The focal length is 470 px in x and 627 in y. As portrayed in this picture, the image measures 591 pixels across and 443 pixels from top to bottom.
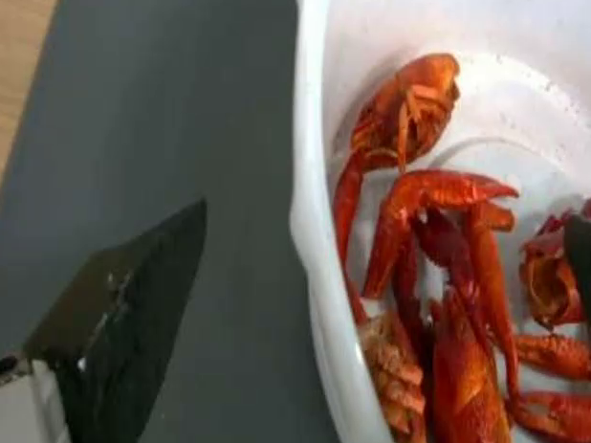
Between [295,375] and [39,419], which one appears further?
[295,375]

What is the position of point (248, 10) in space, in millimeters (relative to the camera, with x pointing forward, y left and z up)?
(229, 22, 77)

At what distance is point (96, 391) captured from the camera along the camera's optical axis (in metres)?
0.08

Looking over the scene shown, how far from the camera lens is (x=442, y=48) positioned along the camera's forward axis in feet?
0.67

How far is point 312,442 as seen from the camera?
17.7 centimetres

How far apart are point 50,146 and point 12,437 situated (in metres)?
0.14

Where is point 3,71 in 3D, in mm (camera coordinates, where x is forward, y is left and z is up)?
(202, 118, 46)

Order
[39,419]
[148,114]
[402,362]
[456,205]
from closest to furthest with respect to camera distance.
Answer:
[39,419] → [402,362] → [456,205] → [148,114]

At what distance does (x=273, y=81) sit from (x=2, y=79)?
0.11 meters

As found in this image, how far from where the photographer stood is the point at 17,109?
198mm

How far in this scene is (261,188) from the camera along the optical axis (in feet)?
0.67

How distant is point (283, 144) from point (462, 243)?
0.09m

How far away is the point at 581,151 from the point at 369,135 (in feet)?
0.36

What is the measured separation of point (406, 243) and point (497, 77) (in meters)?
0.09

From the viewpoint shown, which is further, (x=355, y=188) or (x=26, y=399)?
(x=355, y=188)

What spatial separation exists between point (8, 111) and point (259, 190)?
10.1cm

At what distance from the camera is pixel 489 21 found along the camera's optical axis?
200 mm

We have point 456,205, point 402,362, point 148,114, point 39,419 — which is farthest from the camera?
point 148,114

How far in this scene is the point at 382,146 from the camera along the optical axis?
184 millimetres

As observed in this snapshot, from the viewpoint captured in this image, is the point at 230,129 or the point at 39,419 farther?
the point at 230,129

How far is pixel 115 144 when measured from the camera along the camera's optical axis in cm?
19.9

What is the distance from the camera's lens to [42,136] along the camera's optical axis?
0.20 m

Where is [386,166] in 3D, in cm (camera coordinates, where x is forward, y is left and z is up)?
(18.6, -3.8, 1.7)
